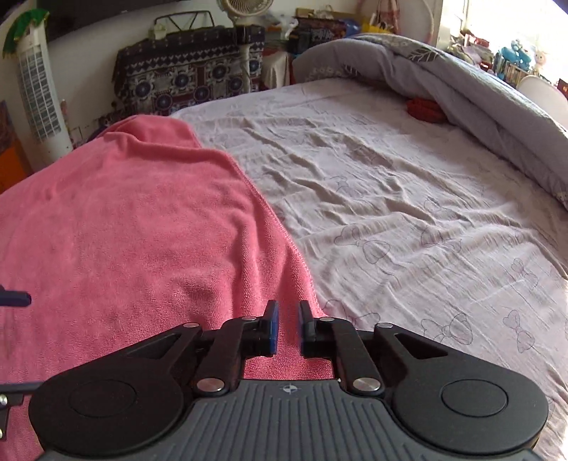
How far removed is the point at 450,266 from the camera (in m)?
0.252

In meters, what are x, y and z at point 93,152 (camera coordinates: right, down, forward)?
(-0.344, -0.159, 0.350)

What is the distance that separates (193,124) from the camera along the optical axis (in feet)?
1.398

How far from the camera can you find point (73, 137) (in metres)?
1.007

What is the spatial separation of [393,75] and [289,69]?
3.418 feet

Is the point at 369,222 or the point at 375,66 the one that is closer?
the point at 369,222

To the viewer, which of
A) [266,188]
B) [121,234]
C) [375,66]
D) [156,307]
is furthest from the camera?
[375,66]

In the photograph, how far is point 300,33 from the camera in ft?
3.984

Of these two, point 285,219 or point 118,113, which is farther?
point 118,113

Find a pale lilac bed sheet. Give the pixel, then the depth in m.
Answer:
(408,199), 0.319 m

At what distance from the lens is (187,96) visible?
3.778 ft

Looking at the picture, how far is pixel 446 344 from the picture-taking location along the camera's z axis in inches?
7.71

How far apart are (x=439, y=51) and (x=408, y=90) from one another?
0.175 m

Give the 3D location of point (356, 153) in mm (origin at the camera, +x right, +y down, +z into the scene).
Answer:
(100, -137, 377)

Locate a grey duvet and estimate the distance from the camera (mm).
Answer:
(472,92), 440 mm

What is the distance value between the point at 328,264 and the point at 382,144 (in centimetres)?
27.8

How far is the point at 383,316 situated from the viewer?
214mm

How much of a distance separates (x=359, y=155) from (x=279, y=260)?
230 millimetres

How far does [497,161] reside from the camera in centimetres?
43.5
